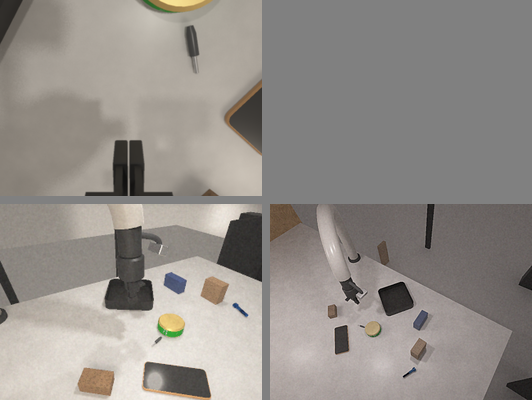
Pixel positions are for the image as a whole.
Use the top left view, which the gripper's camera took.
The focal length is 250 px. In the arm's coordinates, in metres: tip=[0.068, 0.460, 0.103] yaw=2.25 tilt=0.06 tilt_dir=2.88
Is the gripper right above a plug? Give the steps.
Plug: pixel (192, 46)
Going straight down, the gripper lands at: (121, 94)
Error right in the picture ~ 0.067 m
Error up in the picture ~ 0.048 m
Picture right, in the arm's axes = (cos(yaw), sin(yaw)) = (cos(2.25), sin(2.25)) = (-0.628, 0.778)
Picture up, in the arm's axes = (-sin(yaw), cos(yaw)) = (-0.778, -0.628)
Move = error right * picture right + error up * picture up = 0.067 * (-0.628, 0.778) + 0.048 * (-0.778, -0.628) = (-0.079, 0.022) m
Target = tip + move = (0.068, 0.460) + (-0.079, 0.022) = (-0.011, 0.482) m
Distance to move = sqrt((-0.079)**2 + 0.022**2) = 0.082 m
Lined up (within 0.02 m)? 0.082 >= 0.02, so no
